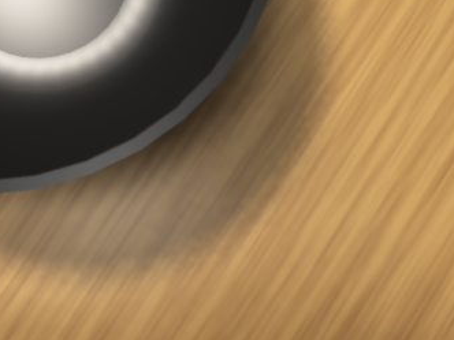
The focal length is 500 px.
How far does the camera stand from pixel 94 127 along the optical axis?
0.132 meters

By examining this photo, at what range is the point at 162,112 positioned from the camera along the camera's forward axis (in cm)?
12.1

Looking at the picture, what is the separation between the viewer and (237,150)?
5.96 inches

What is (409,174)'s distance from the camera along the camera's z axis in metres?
0.154

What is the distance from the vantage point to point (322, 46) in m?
0.155

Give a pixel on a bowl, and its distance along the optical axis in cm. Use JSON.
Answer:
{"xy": [6, 32], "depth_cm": 14.6}

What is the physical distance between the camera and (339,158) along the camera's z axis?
15.3 centimetres

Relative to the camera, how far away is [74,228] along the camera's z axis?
0.482 ft

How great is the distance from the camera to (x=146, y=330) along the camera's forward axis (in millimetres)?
146

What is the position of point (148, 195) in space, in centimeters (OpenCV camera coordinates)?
(-2.4, 0.8, 14.9)
